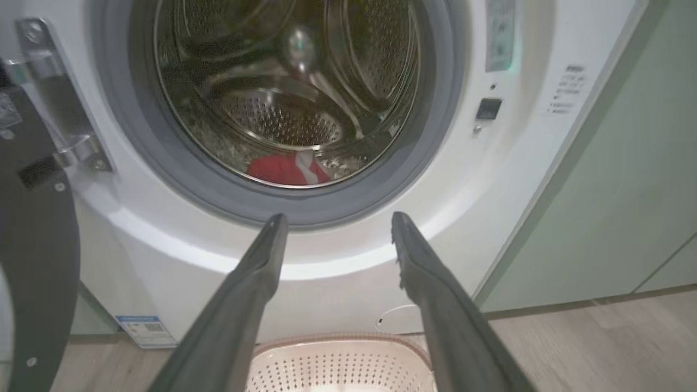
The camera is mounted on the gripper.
What distance is the spot at 94,213 from the camera at in mm? A rough figure will do. Spell it out.
Answer:
Two hundred eighty-three millimetres
What's the distance from my viewpoint to the spot at 570,142 in mm? A rough figure will do. Spell it out.
Answer:
Two hundred ninety millimetres
Which is closest to the camera between the spot at 71,374 and the spot at 147,71?
Answer:
The spot at 147,71
I need to know if the spot at 114,204 is closer than 100 millimetres to the camera. True or false?
Answer:
False
depth from camera for the spot at 554,65
[mm] A rough figure will do. Spell it out.
Answer:
Two hundred thirty-three millimetres
How far from the camera would you say the spot at 218,234 is in mm? A rough figure will do. Spell it out.
Answer:
Three hundred forty-two millimetres
